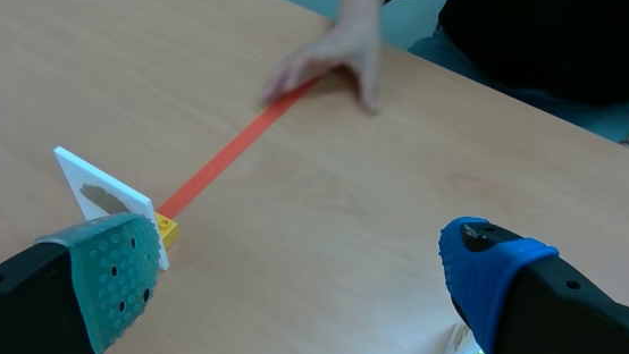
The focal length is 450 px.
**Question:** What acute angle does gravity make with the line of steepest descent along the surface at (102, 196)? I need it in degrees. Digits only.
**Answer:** 2

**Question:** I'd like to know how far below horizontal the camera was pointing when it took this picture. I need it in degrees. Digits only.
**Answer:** 50

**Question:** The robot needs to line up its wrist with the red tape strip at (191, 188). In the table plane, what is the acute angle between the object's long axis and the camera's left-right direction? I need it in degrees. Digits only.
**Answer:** 54

